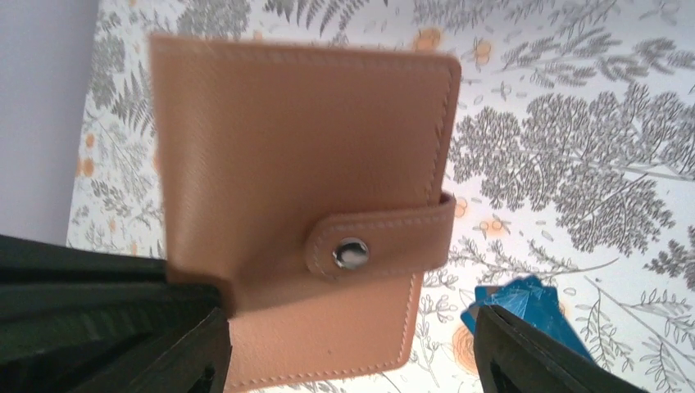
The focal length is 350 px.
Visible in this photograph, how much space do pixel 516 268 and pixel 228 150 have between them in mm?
230

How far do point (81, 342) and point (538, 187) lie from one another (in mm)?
255

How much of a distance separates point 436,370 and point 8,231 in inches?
24.28

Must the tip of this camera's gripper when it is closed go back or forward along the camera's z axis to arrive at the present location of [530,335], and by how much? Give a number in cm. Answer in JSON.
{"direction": "back", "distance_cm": 2.3}

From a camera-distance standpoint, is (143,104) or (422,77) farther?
(143,104)

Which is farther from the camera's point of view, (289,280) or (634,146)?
(634,146)

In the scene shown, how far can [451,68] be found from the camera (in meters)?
0.086

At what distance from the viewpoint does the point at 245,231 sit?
0.092 metres

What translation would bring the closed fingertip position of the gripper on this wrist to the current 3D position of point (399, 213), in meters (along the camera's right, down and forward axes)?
(0.012, -0.030, 0.000)

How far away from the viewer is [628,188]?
0.719 ft

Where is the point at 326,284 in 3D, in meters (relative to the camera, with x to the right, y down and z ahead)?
(-0.007, 0.025, 0.102)

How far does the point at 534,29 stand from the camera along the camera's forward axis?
24.4 centimetres

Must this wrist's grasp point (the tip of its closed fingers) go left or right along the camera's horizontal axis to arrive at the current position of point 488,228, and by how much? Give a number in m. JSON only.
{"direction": "right", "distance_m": 0.100}

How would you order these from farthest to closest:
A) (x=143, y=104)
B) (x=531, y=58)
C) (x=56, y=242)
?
(x=56, y=242), (x=143, y=104), (x=531, y=58)

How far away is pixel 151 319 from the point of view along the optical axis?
88mm

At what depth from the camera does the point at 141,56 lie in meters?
0.456

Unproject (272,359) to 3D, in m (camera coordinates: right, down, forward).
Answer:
(-0.024, 0.051, 0.111)

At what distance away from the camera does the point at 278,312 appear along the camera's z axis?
0.345 feet

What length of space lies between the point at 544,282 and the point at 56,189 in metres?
0.671

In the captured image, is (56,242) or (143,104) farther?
(56,242)

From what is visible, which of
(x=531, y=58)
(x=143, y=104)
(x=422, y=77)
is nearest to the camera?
(x=422, y=77)

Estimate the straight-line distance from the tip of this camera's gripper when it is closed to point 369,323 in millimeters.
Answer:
21

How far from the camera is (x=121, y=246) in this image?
476mm

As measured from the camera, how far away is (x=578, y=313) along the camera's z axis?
0.231m

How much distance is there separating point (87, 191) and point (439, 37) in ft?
1.750

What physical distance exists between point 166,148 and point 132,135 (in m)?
0.460

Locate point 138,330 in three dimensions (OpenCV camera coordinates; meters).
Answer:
(-0.052, 0.033, 0.087)
